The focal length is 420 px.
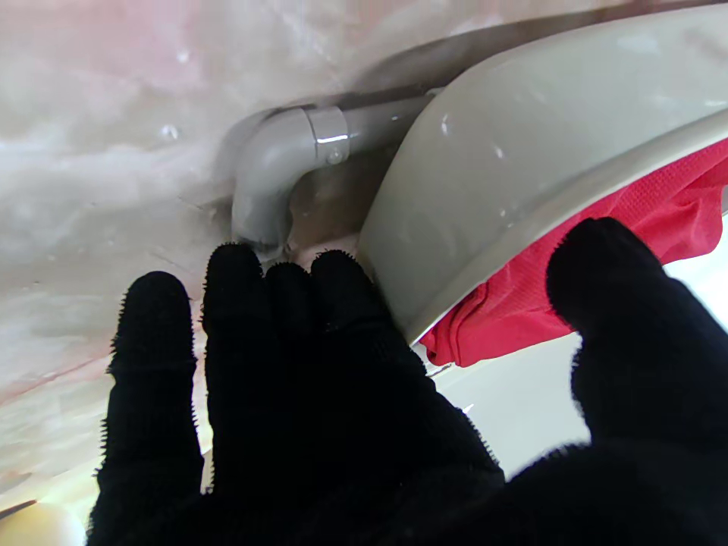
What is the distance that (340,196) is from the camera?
153 mm

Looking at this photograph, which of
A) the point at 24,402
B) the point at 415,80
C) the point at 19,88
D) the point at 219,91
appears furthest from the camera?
the point at 24,402

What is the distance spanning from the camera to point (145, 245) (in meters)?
0.14

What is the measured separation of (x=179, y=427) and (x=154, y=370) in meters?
0.01

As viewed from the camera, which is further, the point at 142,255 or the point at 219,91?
the point at 142,255

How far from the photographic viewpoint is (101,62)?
8.3cm

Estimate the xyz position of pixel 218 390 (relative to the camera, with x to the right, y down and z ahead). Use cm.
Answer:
(-3.3, 2.7, 9.3)

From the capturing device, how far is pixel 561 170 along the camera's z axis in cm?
8.9

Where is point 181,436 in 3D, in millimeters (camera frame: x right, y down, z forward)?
(-41, 36, 91)

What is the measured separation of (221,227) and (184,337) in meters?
0.06

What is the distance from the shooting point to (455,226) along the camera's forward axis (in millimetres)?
101

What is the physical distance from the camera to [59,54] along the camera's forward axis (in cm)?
7.8

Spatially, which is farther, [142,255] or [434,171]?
[142,255]

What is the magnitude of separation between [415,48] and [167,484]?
12.8 centimetres

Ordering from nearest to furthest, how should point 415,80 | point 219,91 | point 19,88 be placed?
point 19,88 → point 219,91 → point 415,80

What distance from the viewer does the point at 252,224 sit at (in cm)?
13.0

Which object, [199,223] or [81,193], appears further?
[199,223]

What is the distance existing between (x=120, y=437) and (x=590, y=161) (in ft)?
0.38

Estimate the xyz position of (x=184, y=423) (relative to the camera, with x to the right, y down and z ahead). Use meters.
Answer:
(-0.041, 0.034, 0.093)

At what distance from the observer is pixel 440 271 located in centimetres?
10.3

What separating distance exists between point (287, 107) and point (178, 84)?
0.03 m

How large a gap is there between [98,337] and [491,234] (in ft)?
0.55

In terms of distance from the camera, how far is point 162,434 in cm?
8.8
